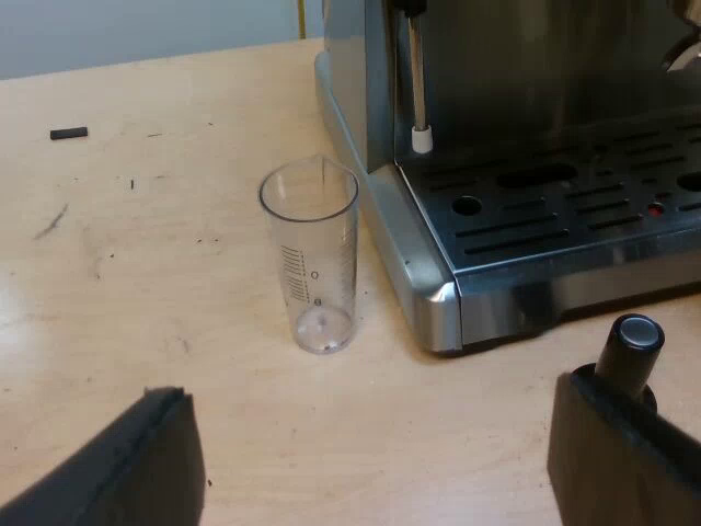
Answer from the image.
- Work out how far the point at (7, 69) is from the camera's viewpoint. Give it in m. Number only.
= 1.11
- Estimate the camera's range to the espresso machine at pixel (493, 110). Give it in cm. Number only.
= 44
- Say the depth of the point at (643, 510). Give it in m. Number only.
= 0.09
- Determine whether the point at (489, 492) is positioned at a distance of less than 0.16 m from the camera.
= no
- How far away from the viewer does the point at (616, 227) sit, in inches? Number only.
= 16
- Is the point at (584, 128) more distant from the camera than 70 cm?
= no
